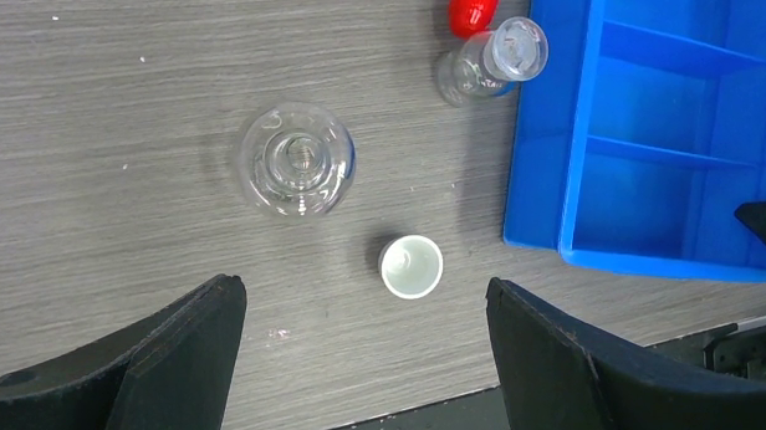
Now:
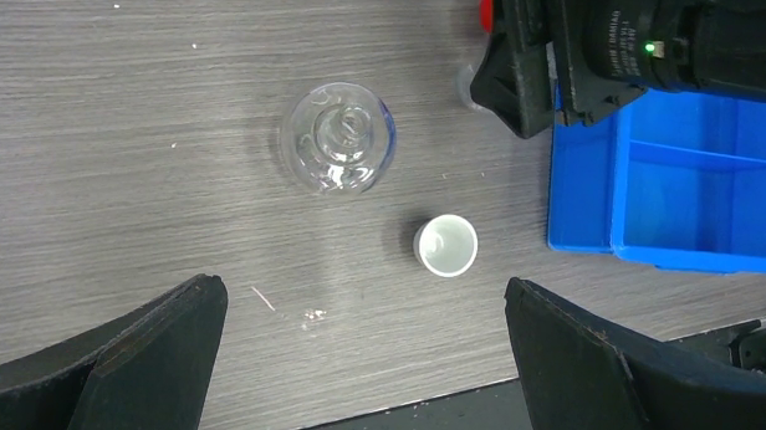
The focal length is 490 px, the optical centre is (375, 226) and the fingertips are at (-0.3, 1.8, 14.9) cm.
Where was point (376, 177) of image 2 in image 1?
[337, 198]
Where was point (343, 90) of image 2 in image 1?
[297, 112]
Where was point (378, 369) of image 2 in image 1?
[344, 385]
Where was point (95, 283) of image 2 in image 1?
[50, 311]
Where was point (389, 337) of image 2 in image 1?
[355, 353]
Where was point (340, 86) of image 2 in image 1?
[292, 109]
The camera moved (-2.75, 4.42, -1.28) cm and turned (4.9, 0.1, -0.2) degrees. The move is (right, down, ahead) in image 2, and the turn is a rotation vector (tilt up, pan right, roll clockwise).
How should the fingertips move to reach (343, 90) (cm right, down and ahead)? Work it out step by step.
Same point in image 1: (297, 112)
Lens distortion: small
Without the rotation = (297, 112) rotated by (-4.9, -0.1, 0.2) degrees = (298, 155)
Disparity in y = 155 − 90 = 65 px
Pixels from centre = 155 − 226 = -71 px
Depth = (focal length × move down − pixels from centre × move ahead) / disparity = (490 × 4.42 − (-71) × (-1.28)) / 65 = (2165.8 − 90.88) / 65 = 2074.92 / 65 = 31.9 cm
Right of the camera = (x − centre x) × depth / focal length = (343 − 375) × 31.9 / 490 = -2.1 cm
Down from the camera = (y − centre y) × depth / focal length = (90 − 226) × 31.9 / 490 = -8.9 cm
From the fingertips = (right, down, depth) − fingertips = (-2.1, -8.9, 31.9) − (-0.3, 1.8, 14.9) = (-1.8, -10.7, 17.0) cm
Would the fingertips close on that exact spot? no
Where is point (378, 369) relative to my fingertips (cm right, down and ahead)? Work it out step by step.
Same point in image 1: (344, 385)
Lens distortion: small
Without the rotation = (344, 385) rotated by (-4.9, -0.1, 0.2) degrees = (341, 433)
Disparity in y = 433 − 369 = 64 px
Pixels from centre = 433 − 226 = 207 px
Depth = (focal length × move down − pixels from centre × move ahead) / disparity = (490 × 4.42 − 207 × (-1.28)) / 64 = (2165.8 − (-264.96)) / 64 = 2430.76 / 64 = 38.0 cm
Right of the camera = (x − centre x) × depth / focal length = (378 − 375) × 38.0 / 490 = 0.2 cm
Down from the camera = (y − centre y) × depth / focal length = (369 − 226) × 38.0 / 490 = 11.1 cm
From the fingertips = (right, down, depth) − fingertips = (0.2, 11.1, 38.0) − (-0.3, 1.8, 14.9) = (0.5, 9.3, 23.1) cm
Would the fingertips close on that exact spot? no
